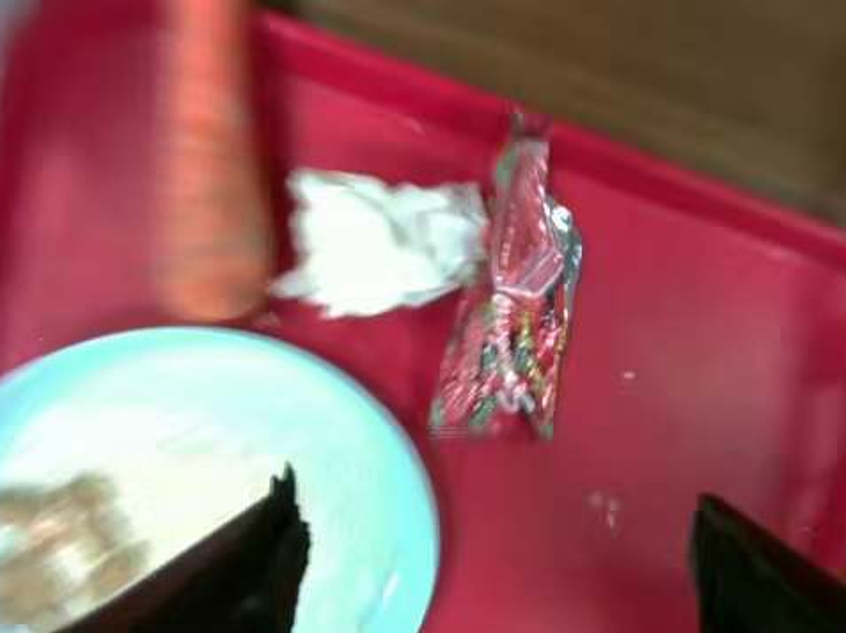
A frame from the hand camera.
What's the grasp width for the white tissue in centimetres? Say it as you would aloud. Five centimetres
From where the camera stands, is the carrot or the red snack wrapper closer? The carrot
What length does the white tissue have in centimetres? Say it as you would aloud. Seven centimetres
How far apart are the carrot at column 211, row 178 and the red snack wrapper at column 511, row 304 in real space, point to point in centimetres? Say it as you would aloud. Twelve centimetres
